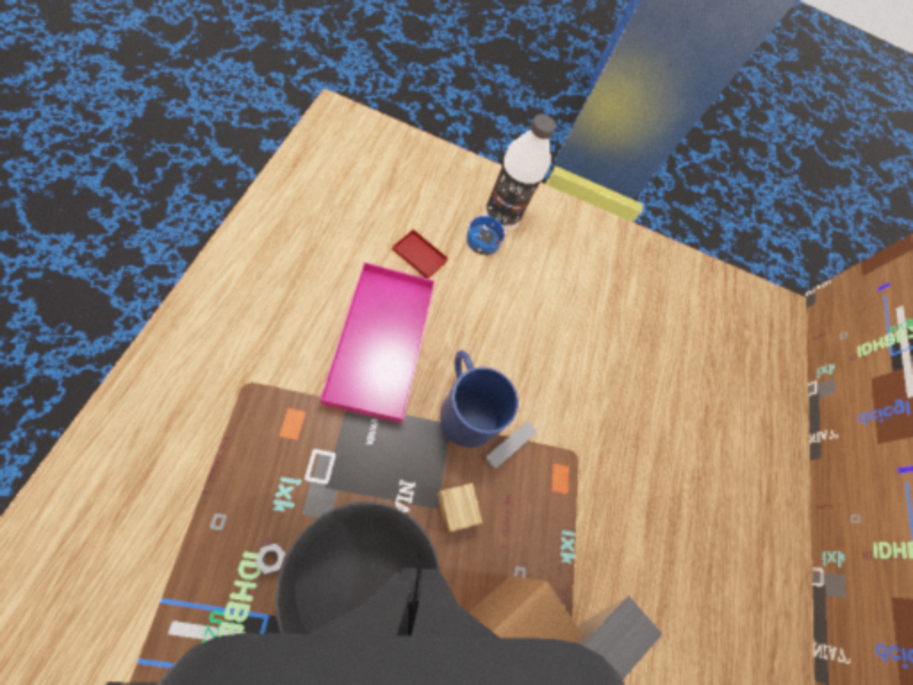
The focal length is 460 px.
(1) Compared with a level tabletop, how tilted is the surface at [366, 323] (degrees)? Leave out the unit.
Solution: 0
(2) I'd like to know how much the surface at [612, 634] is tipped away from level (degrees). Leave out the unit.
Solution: 18
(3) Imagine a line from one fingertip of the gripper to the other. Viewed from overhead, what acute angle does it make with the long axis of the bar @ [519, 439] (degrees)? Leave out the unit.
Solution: 41
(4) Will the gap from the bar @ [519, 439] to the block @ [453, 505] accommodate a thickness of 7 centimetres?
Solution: nope
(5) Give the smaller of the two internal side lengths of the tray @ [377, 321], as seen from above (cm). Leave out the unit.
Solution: 10
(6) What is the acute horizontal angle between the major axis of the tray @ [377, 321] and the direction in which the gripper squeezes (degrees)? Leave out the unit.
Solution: 81
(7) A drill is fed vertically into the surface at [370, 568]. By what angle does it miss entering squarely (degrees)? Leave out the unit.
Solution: 0
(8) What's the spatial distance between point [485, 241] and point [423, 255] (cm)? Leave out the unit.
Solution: 11
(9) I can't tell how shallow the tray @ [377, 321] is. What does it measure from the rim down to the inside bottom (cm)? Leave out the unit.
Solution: 2
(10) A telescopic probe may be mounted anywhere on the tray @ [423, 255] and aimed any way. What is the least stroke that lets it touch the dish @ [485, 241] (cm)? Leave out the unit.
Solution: 5
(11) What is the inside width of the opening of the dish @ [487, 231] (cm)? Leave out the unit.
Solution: 6
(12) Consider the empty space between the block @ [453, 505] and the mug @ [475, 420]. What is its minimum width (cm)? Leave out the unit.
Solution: 5
